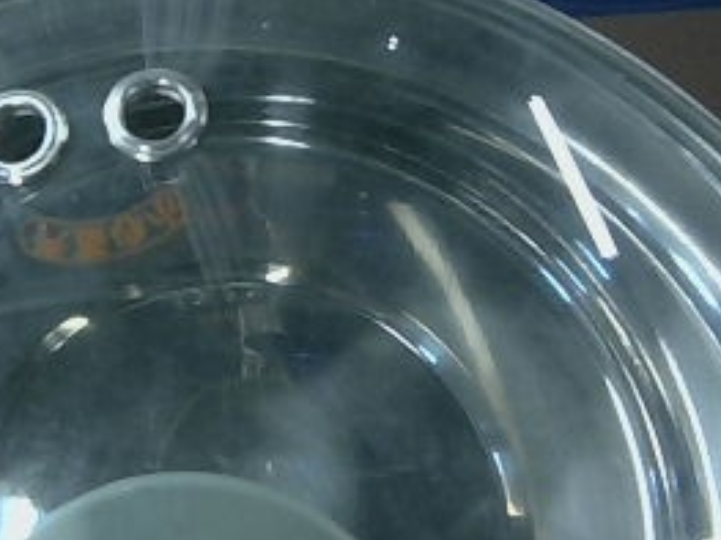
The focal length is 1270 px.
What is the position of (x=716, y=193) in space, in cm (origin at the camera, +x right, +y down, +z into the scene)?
(5.6, -1.2, 20.4)

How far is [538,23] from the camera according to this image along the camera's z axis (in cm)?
20.5

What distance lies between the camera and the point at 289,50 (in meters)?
0.21

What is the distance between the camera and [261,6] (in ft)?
0.69

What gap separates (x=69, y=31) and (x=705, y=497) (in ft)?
0.44

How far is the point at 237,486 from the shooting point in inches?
6.77

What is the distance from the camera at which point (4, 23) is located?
0.21 meters

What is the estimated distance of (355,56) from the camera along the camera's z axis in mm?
214

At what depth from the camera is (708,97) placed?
1.125ft

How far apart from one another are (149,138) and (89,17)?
24 mm

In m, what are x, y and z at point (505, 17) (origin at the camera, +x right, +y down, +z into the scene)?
(0.024, -0.041, 0.205)

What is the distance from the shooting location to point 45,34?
213mm

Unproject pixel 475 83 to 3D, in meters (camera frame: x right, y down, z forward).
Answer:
(0.019, -0.031, 0.212)

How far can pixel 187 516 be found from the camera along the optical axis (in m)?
0.17
